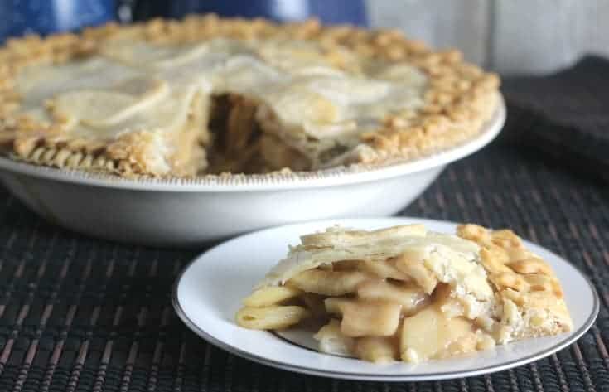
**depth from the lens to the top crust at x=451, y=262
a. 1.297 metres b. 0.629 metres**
b.

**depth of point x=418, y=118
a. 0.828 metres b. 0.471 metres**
a.

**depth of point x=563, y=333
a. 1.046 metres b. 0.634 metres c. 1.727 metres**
b.

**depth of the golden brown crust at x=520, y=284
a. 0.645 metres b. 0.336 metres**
a.

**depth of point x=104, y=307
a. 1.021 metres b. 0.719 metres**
b.

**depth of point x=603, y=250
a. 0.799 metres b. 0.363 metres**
a.

